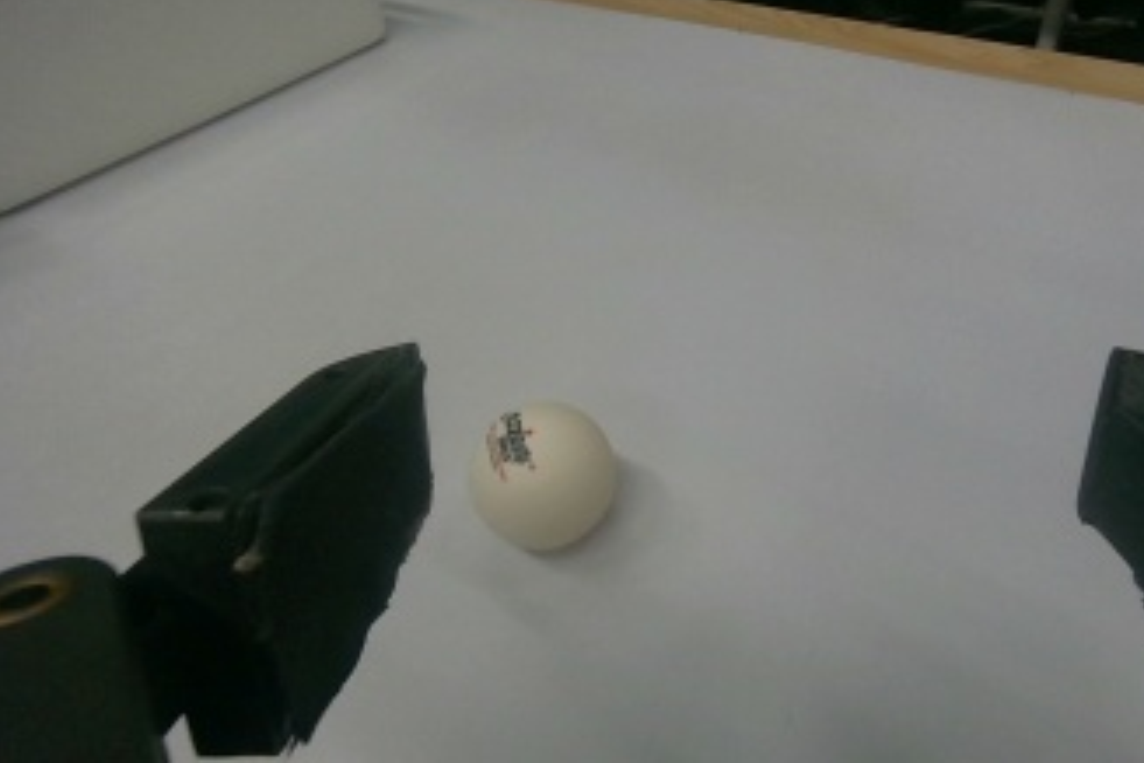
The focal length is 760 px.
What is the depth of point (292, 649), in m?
0.065
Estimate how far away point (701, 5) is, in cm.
56.7
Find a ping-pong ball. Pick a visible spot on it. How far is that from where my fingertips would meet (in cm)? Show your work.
Where the fingertips would meet: at (737, 386), depth ~ 11.2 cm
Ping-pong ball: at (540, 474), depth ~ 19.2 cm
Forward = object depth - fingertip depth = 19.2 - 11.2 = 8.0 cm
Right of the fingertips ~ -4.3 cm
Down from the fingertips ~ 2.7 cm
Total distance = sqrt(forward**2 + right**2 + down**2) = sqrt(8.0**2 + (-4.3)**2 + 2.7**2) = 9.5 cm
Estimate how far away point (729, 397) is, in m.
0.256
